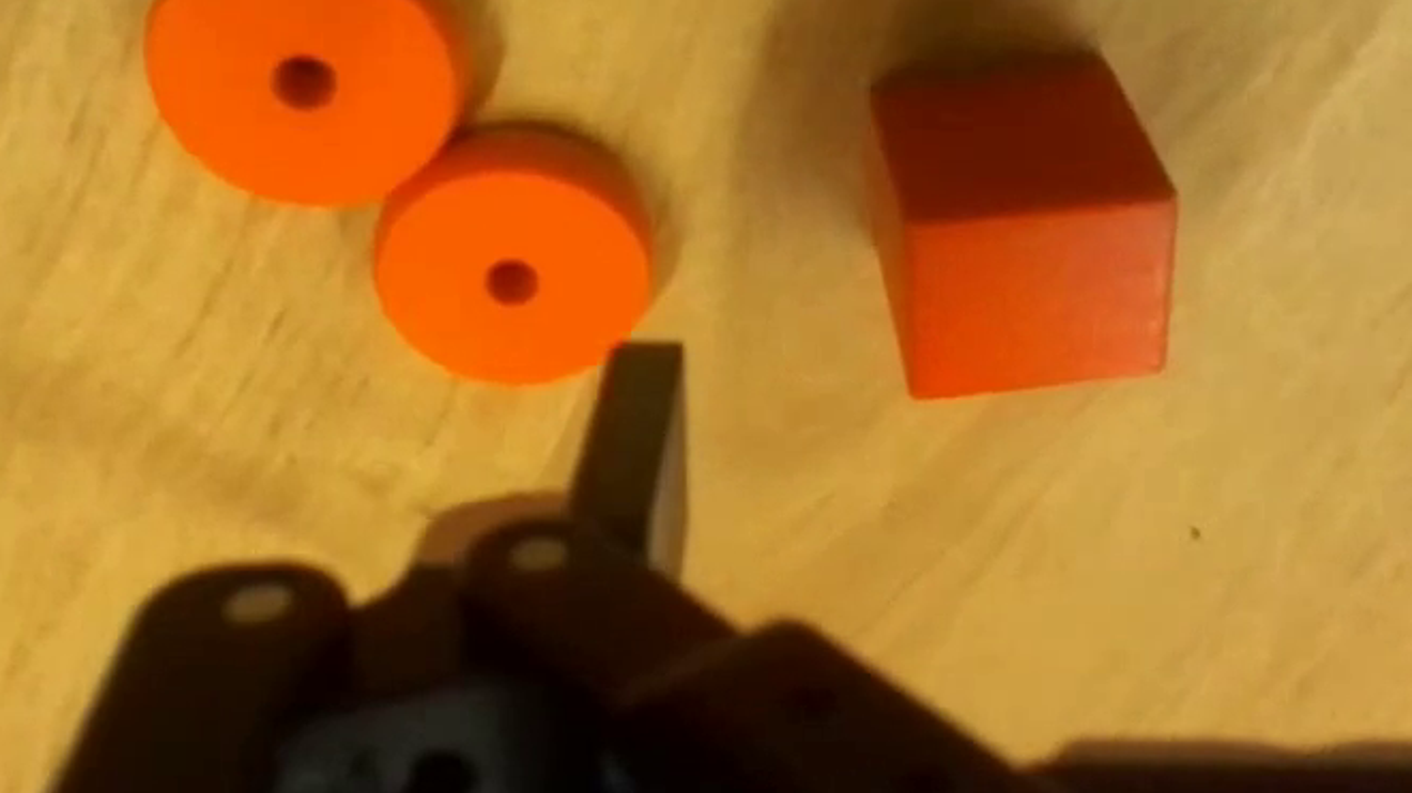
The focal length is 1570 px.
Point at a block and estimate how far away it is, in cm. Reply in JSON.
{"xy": [1040, 298], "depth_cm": 18.3}
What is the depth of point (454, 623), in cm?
11.3
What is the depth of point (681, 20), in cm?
19.7
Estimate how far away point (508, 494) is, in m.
0.239
